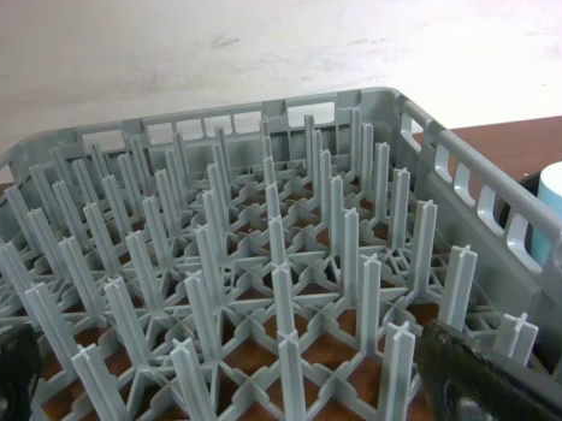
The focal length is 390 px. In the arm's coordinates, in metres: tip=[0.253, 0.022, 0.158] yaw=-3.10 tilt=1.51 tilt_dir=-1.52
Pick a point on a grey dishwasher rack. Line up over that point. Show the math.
Grey dishwasher rack: pixel (243, 239)
Spot straight below the gripper: below the image
Error right in the image ~ -0.009 m
Error up in the image ~ 0.257 m
Image right, in the arm's axes = (cos(yaw), sin(yaw)) = (cos(-3.10), sin(-3.10)) = (-0.999, -0.042)
Image up, in the arm's axes = (-sin(yaw), cos(yaw)) = (0.042, -0.999)
Move = error right * image right + error up * image up = -0.009 * (-0.999, -0.042) + 0.257 * (0.042, -0.999) = (0.020, -0.256) m
Goal = tip + move = (0.253, 0.022) + (0.020, -0.256) = (0.273, -0.234) m
Distance to move = sqrt(0.020**2 + (-0.256)**2) = 0.257 m
Lined up already (within 0.02 m)? 0.257 >= 0.02, so no
